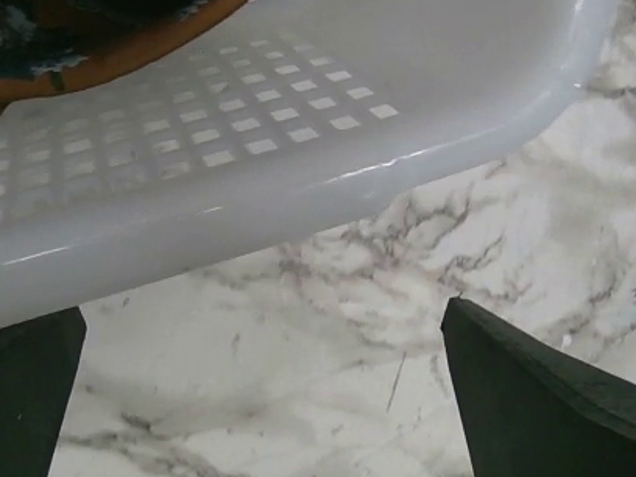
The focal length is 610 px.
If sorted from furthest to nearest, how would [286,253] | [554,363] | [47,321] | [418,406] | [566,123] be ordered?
[418,406]
[566,123]
[286,253]
[47,321]
[554,363]

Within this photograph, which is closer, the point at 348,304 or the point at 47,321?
the point at 47,321

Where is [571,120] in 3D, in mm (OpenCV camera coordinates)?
(113, -53, 278)

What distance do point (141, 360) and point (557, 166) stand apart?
203 mm

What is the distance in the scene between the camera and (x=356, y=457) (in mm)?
297

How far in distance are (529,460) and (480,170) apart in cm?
18.6

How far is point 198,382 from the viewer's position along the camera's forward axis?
0.256 metres

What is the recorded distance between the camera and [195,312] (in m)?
0.246

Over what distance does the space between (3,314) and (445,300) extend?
213mm

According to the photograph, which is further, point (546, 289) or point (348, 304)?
point (546, 289)

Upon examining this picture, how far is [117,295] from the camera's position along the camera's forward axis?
0.233 metres

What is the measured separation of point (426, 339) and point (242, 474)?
4.15 inches

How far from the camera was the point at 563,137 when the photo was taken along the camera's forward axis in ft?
0.916

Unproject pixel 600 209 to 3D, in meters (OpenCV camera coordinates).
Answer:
(0.136, -0.014, 0.300)

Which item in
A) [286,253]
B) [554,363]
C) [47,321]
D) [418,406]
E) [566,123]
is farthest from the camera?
[418,406]

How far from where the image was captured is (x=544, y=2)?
5.49 inches

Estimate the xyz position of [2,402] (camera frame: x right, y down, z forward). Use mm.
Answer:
(-56, 29, 106)

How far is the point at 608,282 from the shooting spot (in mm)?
317

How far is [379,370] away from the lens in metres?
0.285

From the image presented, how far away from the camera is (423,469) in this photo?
12.39 inches

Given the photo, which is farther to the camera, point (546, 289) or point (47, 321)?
point (546, 289)

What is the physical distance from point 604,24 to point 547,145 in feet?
0.469

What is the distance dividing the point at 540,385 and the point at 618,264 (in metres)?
0.249
